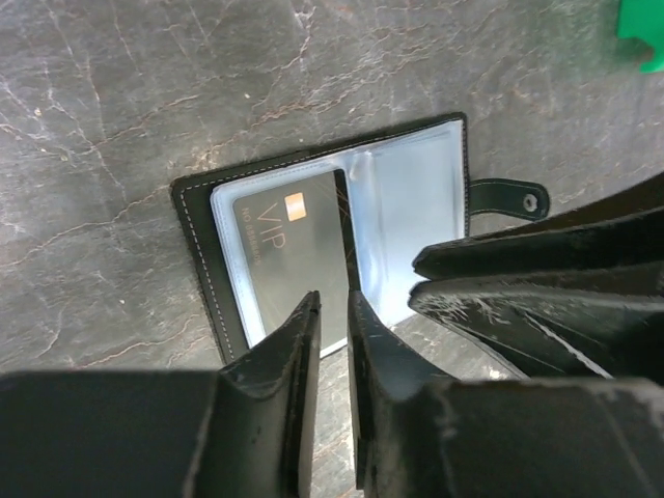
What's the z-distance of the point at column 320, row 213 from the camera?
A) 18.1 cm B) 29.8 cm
A
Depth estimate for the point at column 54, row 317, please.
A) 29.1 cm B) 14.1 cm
B
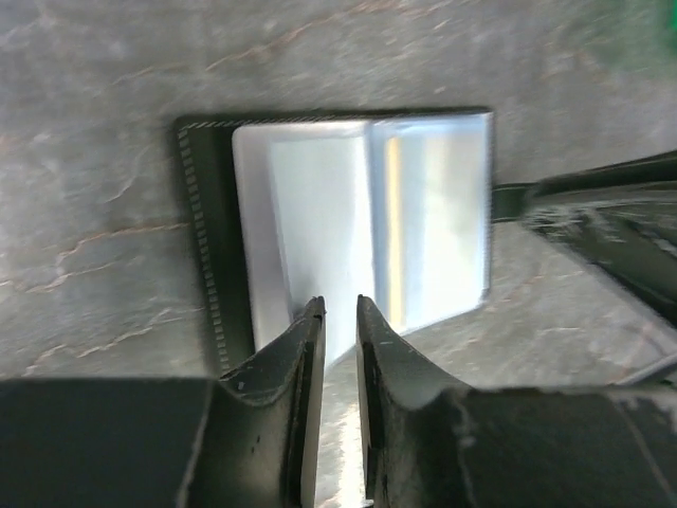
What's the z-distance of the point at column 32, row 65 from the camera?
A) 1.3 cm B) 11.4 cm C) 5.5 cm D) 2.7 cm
B
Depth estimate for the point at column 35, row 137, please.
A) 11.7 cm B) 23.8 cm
A
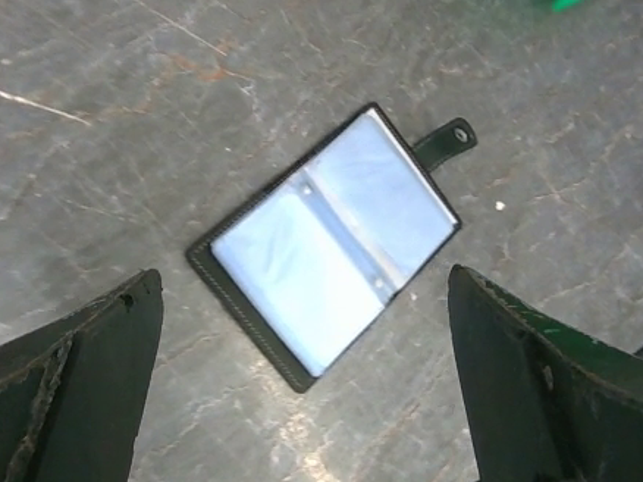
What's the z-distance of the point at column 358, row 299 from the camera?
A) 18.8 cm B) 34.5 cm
B
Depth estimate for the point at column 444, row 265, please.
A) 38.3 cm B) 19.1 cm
A
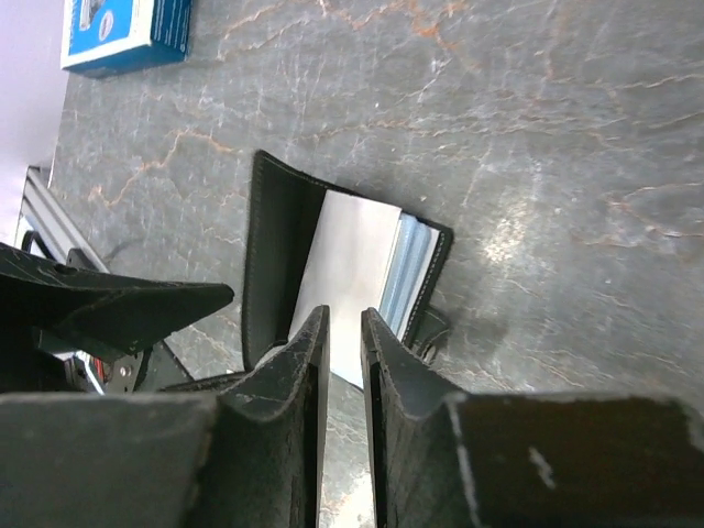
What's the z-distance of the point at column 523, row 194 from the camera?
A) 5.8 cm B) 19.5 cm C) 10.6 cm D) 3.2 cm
B
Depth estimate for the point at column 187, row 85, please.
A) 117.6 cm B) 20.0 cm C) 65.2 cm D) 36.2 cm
D
